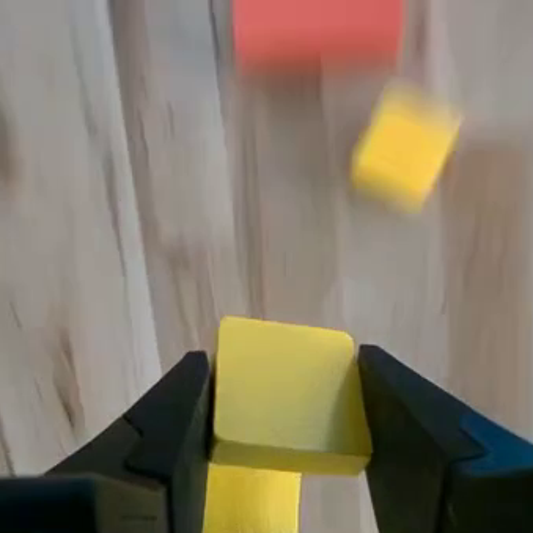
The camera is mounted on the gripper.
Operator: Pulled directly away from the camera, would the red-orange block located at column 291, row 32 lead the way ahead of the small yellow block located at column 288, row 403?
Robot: yes
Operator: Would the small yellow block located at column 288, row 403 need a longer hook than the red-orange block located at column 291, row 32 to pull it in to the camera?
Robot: no
